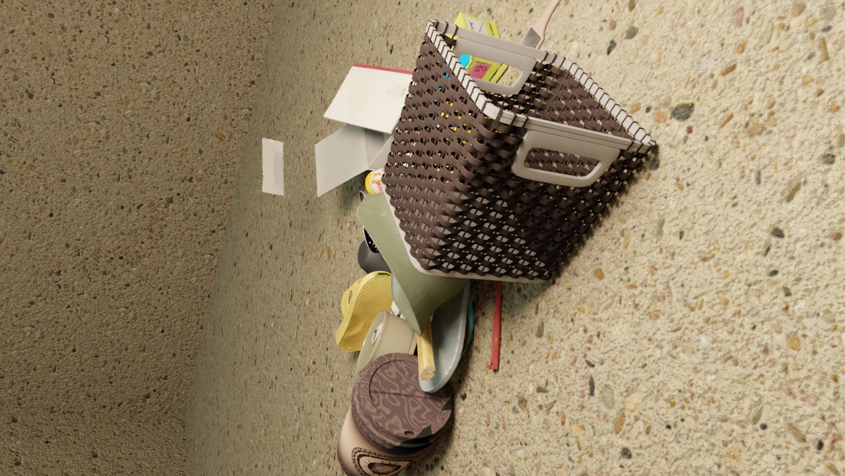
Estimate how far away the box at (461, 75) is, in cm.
112.8
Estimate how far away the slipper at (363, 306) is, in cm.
131.3
